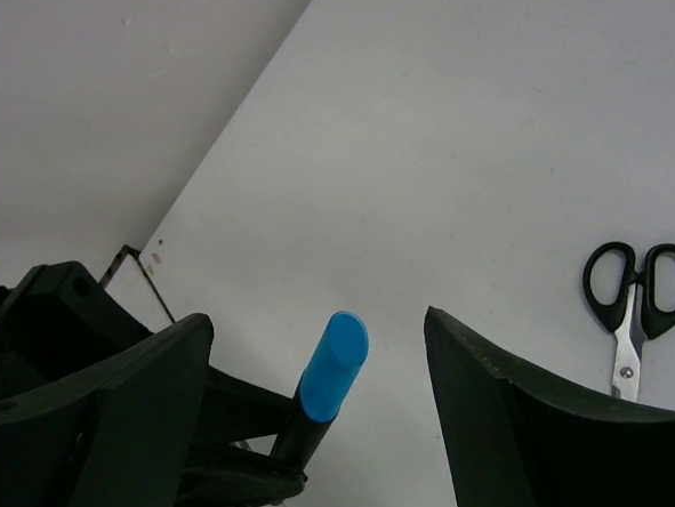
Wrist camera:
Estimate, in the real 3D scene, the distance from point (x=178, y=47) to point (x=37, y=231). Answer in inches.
12.6 in
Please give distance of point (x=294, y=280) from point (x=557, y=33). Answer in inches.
13.1 in
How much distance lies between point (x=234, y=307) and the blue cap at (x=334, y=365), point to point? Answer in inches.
15.0 in
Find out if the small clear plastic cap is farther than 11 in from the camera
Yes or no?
not visible
